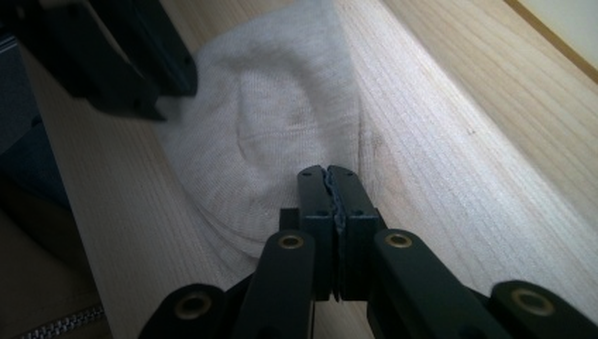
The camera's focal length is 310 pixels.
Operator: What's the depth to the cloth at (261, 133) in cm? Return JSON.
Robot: {"answer_cm": 11.3}
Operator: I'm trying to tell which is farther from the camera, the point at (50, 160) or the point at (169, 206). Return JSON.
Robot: {"answer": "point at (50, 160)"}
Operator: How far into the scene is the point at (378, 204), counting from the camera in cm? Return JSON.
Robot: {"answer_cm": 11.8}
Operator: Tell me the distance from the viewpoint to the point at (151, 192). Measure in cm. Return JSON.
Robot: {"answer_cm": 12.9}
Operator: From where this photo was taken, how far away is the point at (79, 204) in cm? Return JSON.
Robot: {"answer_cm": 13.1}
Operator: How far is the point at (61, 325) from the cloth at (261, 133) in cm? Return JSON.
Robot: {"answer_cm": 13.5}
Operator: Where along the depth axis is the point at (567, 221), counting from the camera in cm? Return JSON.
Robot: {"answer_cm": 11.0}
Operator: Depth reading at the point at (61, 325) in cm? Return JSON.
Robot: {"answer_cm": 14.3}
